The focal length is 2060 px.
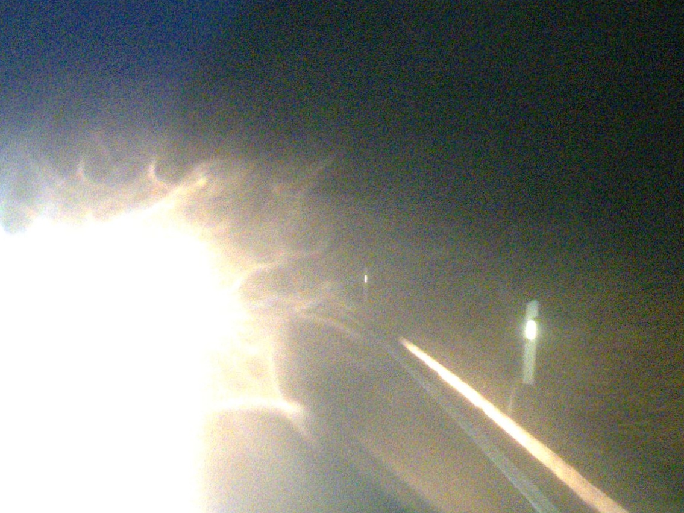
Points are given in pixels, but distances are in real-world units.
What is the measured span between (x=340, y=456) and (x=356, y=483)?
1.98 m

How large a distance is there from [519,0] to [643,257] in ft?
45.7

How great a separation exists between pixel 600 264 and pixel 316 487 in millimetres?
21854

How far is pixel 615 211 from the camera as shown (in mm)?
37222

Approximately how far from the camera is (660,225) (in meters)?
35.0

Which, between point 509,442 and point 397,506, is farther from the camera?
point 509,442

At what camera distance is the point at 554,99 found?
45138 mm

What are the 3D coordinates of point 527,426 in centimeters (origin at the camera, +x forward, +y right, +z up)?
(1788, 161, -146)

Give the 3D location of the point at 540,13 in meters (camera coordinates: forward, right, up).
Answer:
(46.10, 4.41, 5.38)

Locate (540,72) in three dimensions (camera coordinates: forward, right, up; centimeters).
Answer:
(4565, 439, 403)

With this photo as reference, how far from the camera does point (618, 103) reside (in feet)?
123

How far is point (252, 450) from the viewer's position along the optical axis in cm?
1672

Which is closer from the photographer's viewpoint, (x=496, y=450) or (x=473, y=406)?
(x=496, y=450)

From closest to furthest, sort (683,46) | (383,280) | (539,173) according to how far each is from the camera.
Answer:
1. (683,46)
2. (539,173)
3. (383,280)

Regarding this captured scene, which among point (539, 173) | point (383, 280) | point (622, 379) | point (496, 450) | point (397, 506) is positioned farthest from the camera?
point (383, 280)

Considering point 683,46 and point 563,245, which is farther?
point 563,245

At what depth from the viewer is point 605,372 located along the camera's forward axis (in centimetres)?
2463

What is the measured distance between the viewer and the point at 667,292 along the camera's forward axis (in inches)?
1178

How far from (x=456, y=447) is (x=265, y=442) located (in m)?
1.62

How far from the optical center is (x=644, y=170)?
120 ft

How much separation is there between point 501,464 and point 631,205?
22228mm

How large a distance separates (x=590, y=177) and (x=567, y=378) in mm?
12702

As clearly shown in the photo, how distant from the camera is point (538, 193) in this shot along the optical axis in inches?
1811
